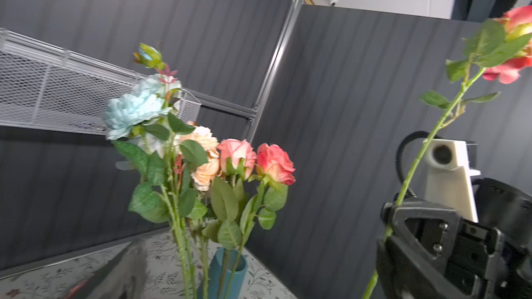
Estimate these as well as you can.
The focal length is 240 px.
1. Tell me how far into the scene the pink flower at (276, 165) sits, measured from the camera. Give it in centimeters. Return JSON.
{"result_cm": 40.0}
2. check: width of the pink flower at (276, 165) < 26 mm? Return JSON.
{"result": false}
